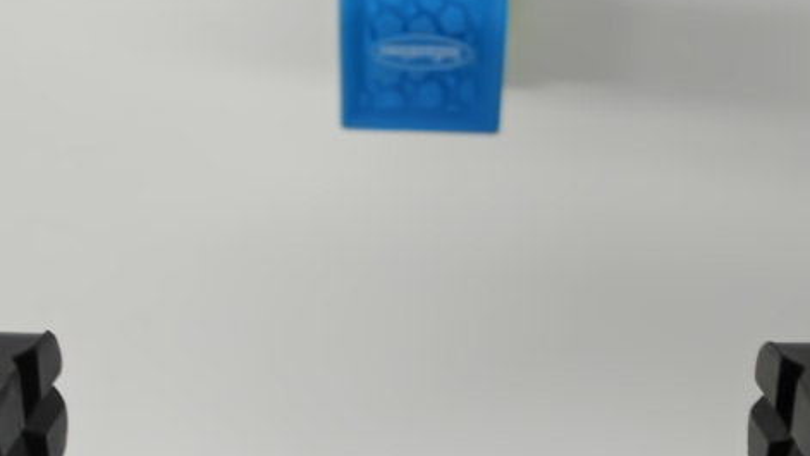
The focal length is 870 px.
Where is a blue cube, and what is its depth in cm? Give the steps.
Position in the image: (422, 16)
Opposite edges: (341, 40), (504, 45)
Apparent size = sqrt((504 - 341)^2 + (45 - 40)^2) = 163 px
Real size: about 5.2 cm
Distance from the camera = focal length * real size / apparent size = 870 * 5.2 / 163 = 27.8 cm
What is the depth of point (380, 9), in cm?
27.6
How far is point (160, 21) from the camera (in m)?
0.383
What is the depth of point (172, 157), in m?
0.401
